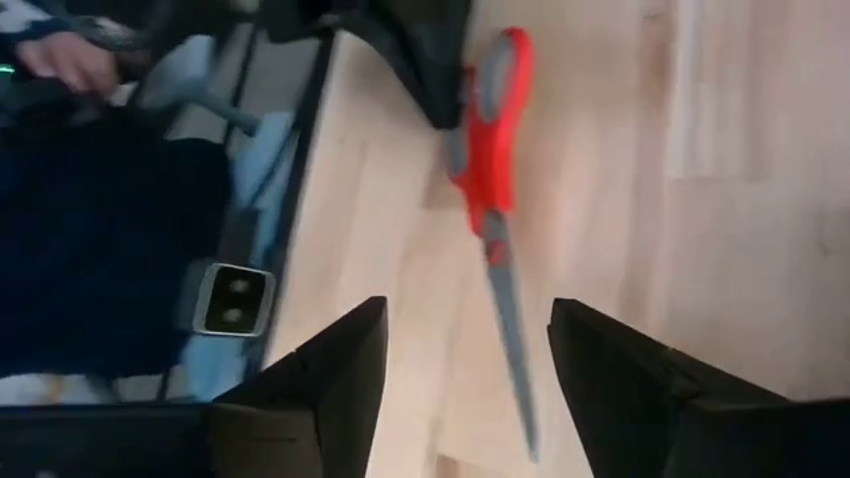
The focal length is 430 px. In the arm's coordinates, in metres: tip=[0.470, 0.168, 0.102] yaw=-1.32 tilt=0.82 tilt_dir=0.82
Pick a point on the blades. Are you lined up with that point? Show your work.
Blades: pixel (511, 359)
Where the gripper would land if it went straight down: (572, 341)
Gap right in the picture ≈ -0.030 m
Gap up in the picture ≈ -0.007 m
Picture right, in the arm's axes = (cos(yaw), sin(yaw)) = (cos(-1.32), sin(-1.32)) = (0.248, -0.969)
Picture up, in the arm's axes = (-sin(yaw), cos(yaw)) = (0.969, 0.248)
Move = gap right * picture right + gap up * picture up = -0.030 * (0.248, -0.969) + (-0.007) * (0.969, 0.248) = (-0.014, 0.027) m
Goal = tip + move = (0.470, 0.168) + (-0.014, 0.027) = (0.456, 0.195) m
Length of the move = sqrt((-0.014)^2 + 0.027^2) = 0.030 m
Lined up (within 0.02 m)? 0.030 >= 0.02, so no
